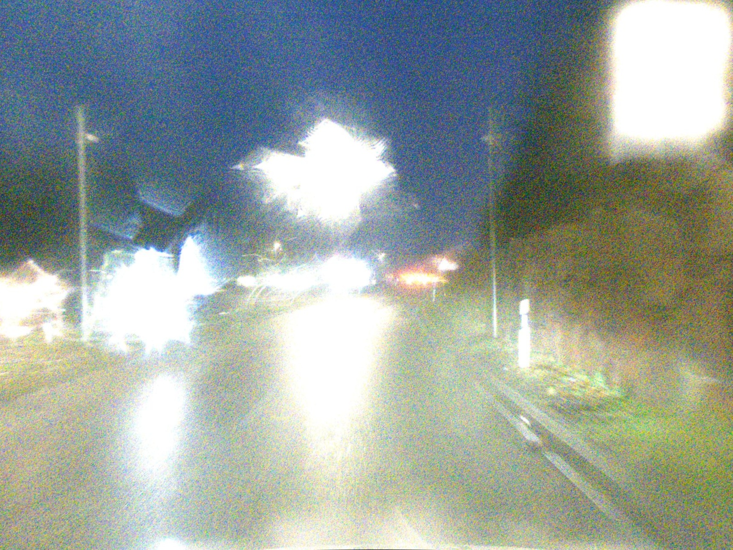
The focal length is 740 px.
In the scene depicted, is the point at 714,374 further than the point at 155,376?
No

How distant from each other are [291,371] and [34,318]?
1401cm

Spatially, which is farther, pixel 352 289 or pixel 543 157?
pixel 352 289

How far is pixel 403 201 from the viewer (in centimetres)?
5316

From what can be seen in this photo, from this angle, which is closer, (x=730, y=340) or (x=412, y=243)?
(x=730, y=340)

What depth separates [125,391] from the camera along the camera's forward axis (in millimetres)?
9977

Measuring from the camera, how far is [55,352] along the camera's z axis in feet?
44.6

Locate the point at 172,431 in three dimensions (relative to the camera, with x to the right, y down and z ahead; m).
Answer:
(-1.97, 1.51, 7.52)

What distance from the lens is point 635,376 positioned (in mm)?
8099

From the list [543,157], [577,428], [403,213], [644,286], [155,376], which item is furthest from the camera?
[403,213]

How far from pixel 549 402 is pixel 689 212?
113 inches

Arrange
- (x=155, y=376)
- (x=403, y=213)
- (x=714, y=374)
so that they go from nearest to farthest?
(x=714, y=374) < (x=155, y=376) < (x=403, y=213)

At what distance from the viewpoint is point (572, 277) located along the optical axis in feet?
36.9

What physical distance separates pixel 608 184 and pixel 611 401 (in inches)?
100

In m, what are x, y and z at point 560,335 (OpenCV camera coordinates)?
(3.02, 0.89, 11.44)

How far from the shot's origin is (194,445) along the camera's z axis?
6.93 m

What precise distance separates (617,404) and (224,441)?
164 inches

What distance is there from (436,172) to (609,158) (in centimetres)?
4589

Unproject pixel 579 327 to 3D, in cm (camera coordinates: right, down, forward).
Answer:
(305, 71, 1059)

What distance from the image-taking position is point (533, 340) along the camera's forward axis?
37.9 feet

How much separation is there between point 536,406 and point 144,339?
10756mm

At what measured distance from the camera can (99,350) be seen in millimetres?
14055

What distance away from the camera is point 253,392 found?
9.91 meters
